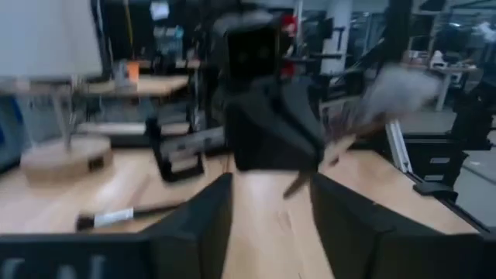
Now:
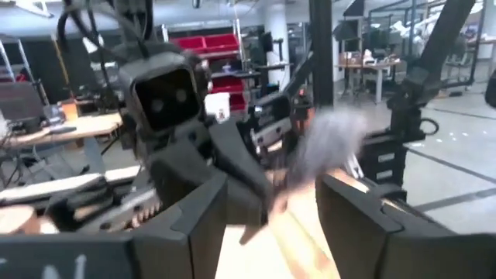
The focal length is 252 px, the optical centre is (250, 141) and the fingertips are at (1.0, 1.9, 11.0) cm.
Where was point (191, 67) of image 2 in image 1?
[279, 27]
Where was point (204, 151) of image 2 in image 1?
[275, 107]
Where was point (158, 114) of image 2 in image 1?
[241, 65]
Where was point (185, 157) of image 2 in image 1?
[258, 105]
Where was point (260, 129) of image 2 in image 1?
[328, 100]
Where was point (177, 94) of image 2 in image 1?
[260, 51]
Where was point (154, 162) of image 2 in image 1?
[230, 104]
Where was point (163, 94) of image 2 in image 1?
[249, 48]
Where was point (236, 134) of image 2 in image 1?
[305, 97]
